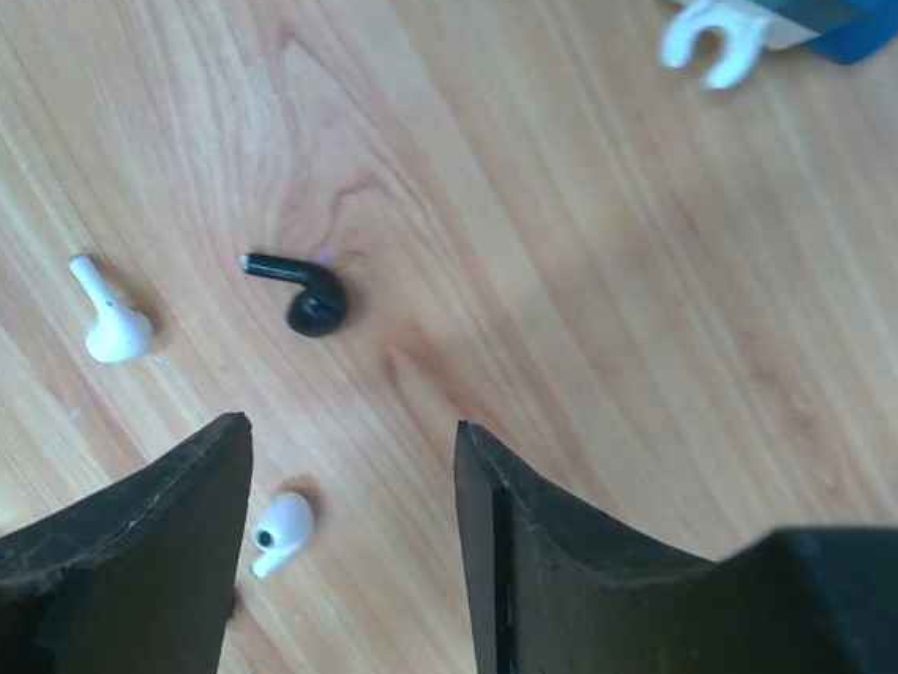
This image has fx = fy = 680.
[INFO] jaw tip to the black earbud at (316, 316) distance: 4.3 centimeters
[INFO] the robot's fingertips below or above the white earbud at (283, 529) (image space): above
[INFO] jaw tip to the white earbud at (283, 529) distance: 5.5 centimeters
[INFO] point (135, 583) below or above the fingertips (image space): below
